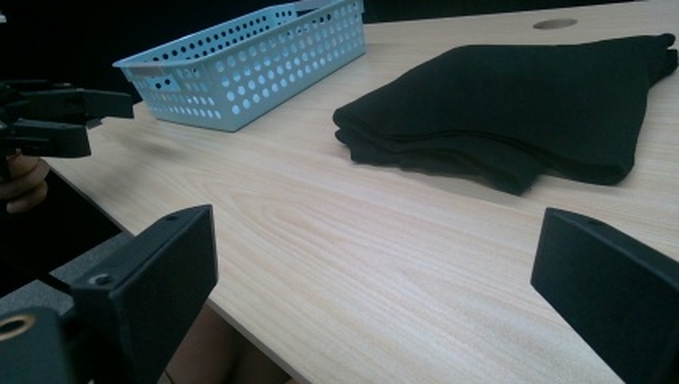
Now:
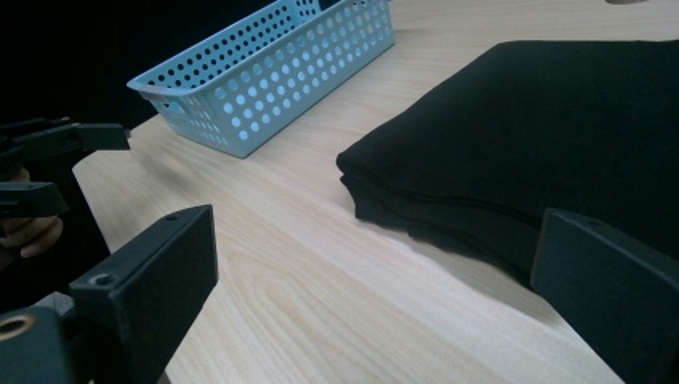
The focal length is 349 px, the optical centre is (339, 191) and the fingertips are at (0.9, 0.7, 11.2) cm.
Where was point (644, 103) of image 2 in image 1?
[568, 75]
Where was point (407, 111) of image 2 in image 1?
[390, 83]
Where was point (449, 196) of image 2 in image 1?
[433, 132]
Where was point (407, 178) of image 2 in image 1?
[396, 126]
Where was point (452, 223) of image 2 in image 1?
[438, 146]
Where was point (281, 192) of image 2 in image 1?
[276, 152]
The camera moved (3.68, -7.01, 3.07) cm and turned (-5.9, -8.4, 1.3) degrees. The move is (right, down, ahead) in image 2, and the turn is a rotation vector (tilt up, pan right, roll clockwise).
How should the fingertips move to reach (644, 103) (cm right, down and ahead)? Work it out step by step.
In image 1: (568, 75)
Lens distortion: small
Corrected for the turn = (568, 75) rotated by (5.9, 8.4, -1.3) degrees = (659, 9)
Parallax in y = 9 − 103 = -94 px
Pixels from centre = 9 − 191 = -182 px
Depth = (focal length × move down − pixels from centre × move ahead) ÷ parallax = (349 × (-7.01) − (-182) × 3.07) ÷ (-94) = (-2446.49 − (-558.74)) ÷ (-94) = -1887.75 ÷ (-94) = 20.1 cm
Right of the camera ≈ 17.8 cm
Down from the camera ≈ -5.2 cm
Offset = (right, down, depth) − fingertips = (17.8, -5.2, 20.1) − (0.9, 0.7, 11.2) = (16.9, -5.9, 8.9) cm
Between the fingers? no
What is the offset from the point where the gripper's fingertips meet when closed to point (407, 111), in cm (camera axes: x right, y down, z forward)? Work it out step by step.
In image 1: (390, 83)
Lens distortion: small
Corrected for the turn = (390, 83) rotated by (5.9, 8.4, -1.3) degrees = (444, 36)
Parallax in y = 36 − 111 = -75 px
Pixels from centre = 36 − 191 = -155 px
Depth = (focal length × move down − pixels from centre × move ahead) ÷ parallax = (349 × (-7.01) − (-155) × 3.07) ÷ (-75) = (-2446.49 − (-475.85)) ÷ (-75) = -1970.64 ÷ (-75) = 26.3 cm
Right of the camera = (x − centre x) × depth ÷ focal length = (407 − 339) × 26.3 ÷ 349 = 5.1 cm
Down from the camera = (y − centre y) × depth ÷ focal length = (111 − 191) × 26.3 ÷ 349 = -6.0 cm
Offset = (right, down, depth) − fingertips = (5.1, -6.0, 26.3) − (0.9, 0.7, 11.2) = (4.2, -6.7, 15.1) cm
Between the fingers? no
